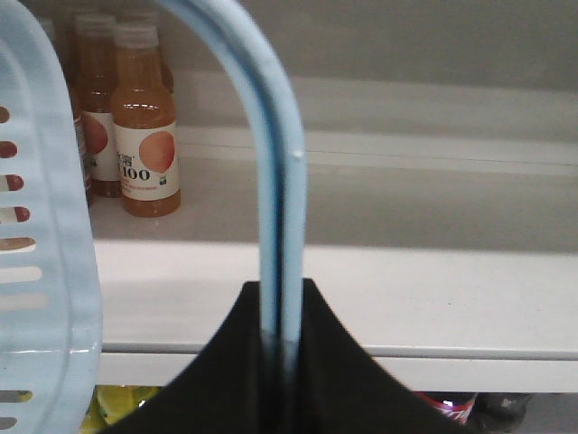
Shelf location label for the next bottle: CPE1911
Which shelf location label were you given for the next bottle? The shelf location label for the next bottle is CPE1911.
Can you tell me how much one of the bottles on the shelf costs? I can't tell the price of the bottles from this photo.
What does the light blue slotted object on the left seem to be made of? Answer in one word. Plastic
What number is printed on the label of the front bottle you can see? The number 100
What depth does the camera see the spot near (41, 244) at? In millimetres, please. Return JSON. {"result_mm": 242}
